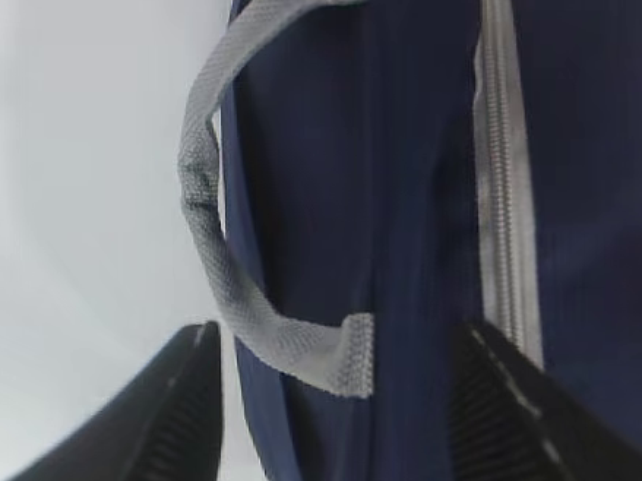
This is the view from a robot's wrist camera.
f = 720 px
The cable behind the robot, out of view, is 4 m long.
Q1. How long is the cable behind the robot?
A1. 4 m long.

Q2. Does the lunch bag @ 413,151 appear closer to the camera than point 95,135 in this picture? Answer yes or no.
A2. Yes

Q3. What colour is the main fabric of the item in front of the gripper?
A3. The fabric is dark navy blue.

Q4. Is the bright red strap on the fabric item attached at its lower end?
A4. The strap is grey rather than bright red, and its lower end is attached to the fabric.

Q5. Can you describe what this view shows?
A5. A fabric item with a looped woven strap and a zip lies on a pale, plain surface. Two dark, blurry gripper fingers reach in from the bottom corners of the view.

